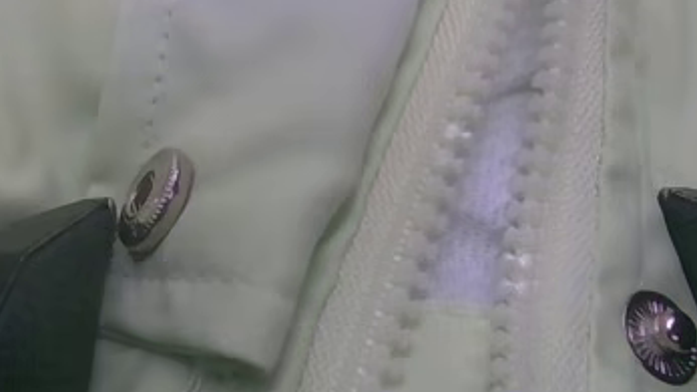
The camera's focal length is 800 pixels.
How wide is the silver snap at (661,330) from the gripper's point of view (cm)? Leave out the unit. 1.1
